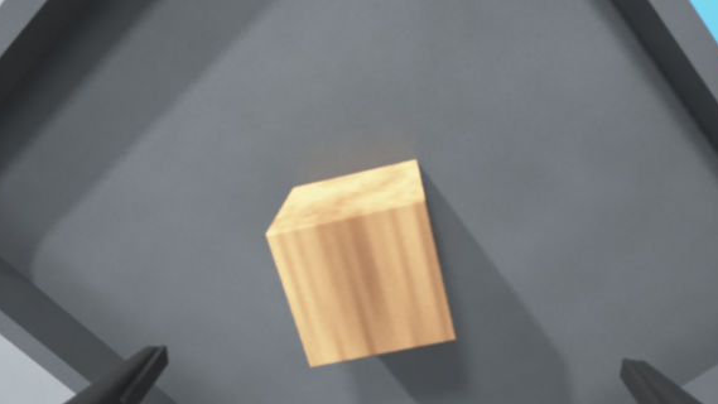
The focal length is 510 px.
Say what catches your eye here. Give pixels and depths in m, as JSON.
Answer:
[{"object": "block", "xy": [361, 265], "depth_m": 0.108}, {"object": "tray", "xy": [283, 86], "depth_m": 0.131}]

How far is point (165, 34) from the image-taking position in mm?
128

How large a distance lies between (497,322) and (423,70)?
0.250 feet

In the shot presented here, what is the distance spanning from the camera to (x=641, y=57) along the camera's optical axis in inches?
4.87

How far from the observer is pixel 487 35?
12.4 cm

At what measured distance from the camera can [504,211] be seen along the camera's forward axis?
5.43 inches

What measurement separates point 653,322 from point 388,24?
113 millimetres

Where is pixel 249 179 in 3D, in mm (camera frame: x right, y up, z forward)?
(-30, 6, 139)

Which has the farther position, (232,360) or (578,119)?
(232,360)

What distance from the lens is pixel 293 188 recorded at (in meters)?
0.139

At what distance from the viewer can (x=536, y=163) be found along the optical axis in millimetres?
133

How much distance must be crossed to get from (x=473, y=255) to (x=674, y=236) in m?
0.055

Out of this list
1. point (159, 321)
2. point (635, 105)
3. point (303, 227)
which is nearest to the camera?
point (303, 227)

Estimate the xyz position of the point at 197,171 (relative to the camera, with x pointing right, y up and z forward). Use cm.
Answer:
(-4.4, 0.8, 13.9)

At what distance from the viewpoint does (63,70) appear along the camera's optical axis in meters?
0.132

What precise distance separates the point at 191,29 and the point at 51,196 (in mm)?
62

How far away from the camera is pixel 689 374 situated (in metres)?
0.151

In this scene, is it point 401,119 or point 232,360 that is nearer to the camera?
point 401,119
